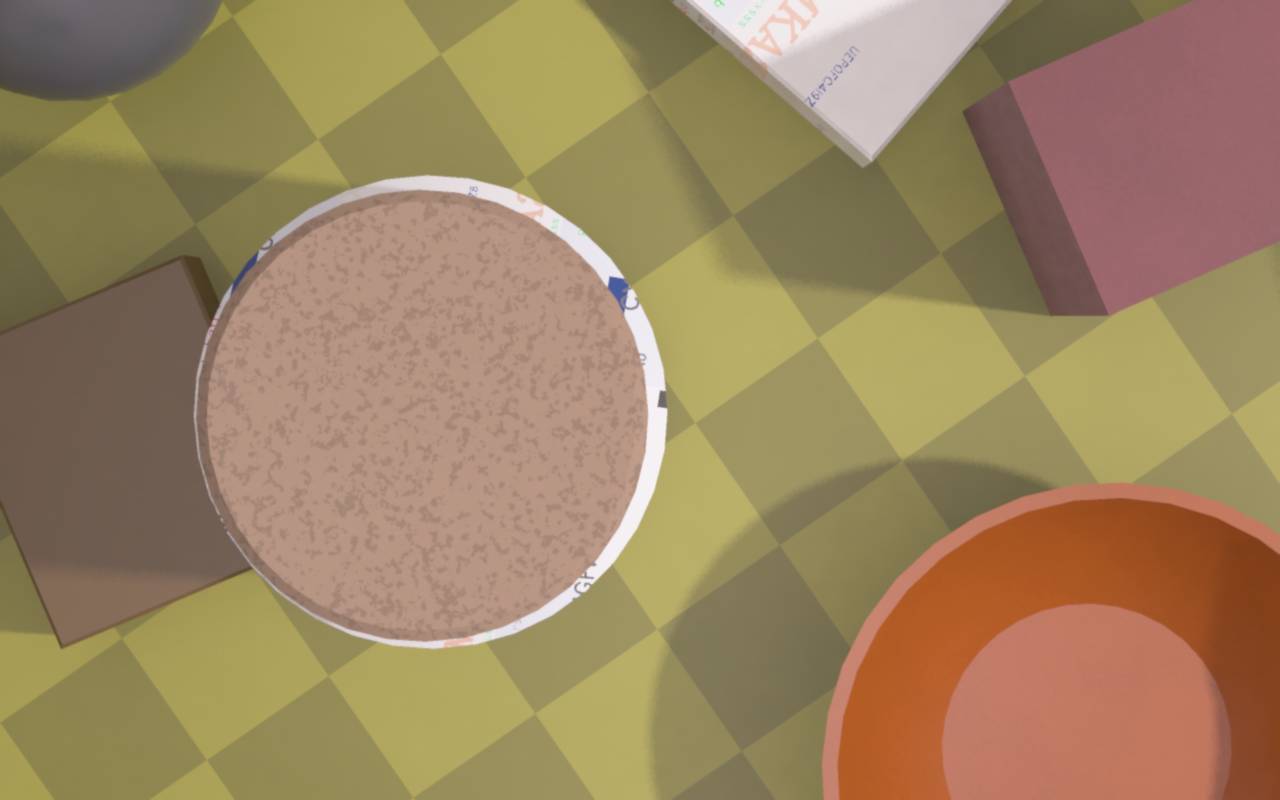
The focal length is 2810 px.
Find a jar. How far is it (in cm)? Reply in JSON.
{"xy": [430, 412], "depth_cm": 44.9}
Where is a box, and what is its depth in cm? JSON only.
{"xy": [112, 451], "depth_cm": 55.6}
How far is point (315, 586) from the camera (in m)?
0.45
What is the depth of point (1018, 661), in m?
0.58
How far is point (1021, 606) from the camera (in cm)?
57.5
